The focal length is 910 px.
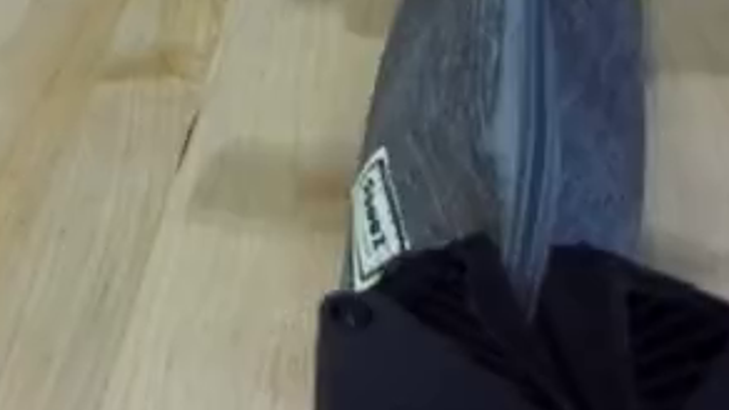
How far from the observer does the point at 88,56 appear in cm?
37.2

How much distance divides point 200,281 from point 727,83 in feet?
0.675

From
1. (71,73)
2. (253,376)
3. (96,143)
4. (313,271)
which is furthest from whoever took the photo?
(71,73)

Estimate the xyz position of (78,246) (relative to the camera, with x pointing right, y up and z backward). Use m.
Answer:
(-0.098, -0.014, -0.305)

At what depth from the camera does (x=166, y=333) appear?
0.280 metres

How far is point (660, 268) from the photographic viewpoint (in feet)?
0.949

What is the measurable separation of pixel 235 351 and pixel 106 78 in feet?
0.475

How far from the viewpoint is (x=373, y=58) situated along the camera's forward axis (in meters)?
0.363

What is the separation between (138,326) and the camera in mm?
283

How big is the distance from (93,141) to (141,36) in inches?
2.51

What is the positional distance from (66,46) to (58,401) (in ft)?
0.562

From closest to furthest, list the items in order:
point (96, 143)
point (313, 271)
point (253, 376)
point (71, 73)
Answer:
point (253, 376), point (313, 271), point (96, 143), point (71, 73)

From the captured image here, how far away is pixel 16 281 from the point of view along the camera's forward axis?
11.66 inches

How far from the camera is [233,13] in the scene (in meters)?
0.387

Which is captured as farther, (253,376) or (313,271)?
(313,271)

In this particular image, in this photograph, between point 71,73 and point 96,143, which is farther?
point 71,73

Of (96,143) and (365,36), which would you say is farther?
(365,36)

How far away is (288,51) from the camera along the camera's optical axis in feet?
1.211

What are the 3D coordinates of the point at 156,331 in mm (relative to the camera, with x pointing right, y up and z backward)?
(-65, -39, -281)

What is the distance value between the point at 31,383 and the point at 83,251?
0.051m

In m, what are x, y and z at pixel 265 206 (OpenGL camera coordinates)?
(-0.035, 0.000, -0.314)

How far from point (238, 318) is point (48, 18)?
0.616 ft

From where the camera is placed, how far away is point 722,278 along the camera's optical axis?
0.948 feet
